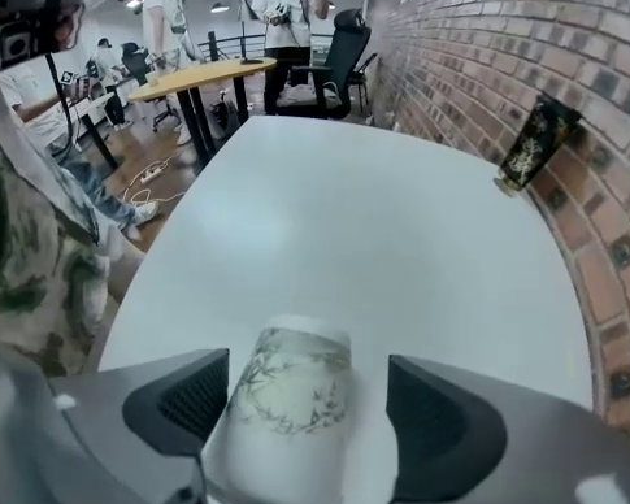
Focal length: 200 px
Q1. Can you estimate how far the spot at (412, 147) is from the spot at (212, 121) (meters)? Just the number.
A1. 1.953

Q2. As seen in the photo, which lies farther from the camera: the spot at (447, 268) or the spot at (369, 340)?
A2. spot at (447, 268)

Q3. If I'm looking through this camera, how far away is the spot at (161, 160) (meters)? Just the number.
A3. 1.543

Q4. Let me know the depth of the spot at (261, 103). Report lengths in meters. Just the number.
A4. 2.230

Q5. Estimate how far from the lens the spot at (456, 204) is. Report lengths in meters. Just the number.
A5. 0.242

Q6. Is the spot at (412, 147) nearer to the camera than the spot at (212, 121), or the other way round?
A6. spot at (412, 147)

